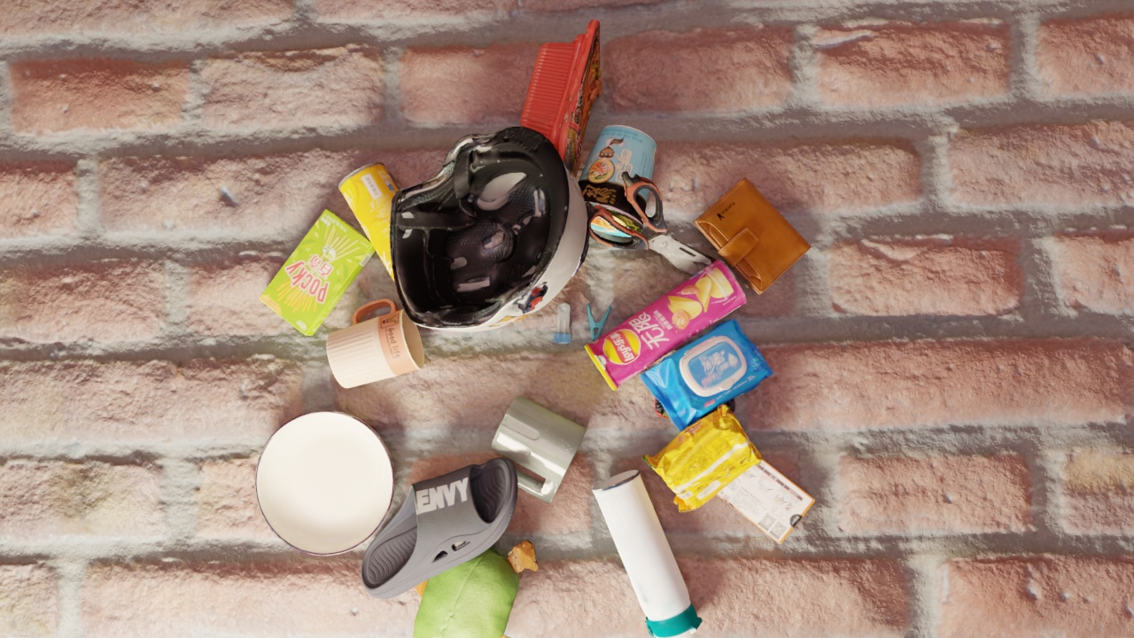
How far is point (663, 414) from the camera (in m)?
1.060
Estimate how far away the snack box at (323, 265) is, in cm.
111.6
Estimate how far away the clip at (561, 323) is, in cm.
110.0
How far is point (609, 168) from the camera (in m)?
1.007
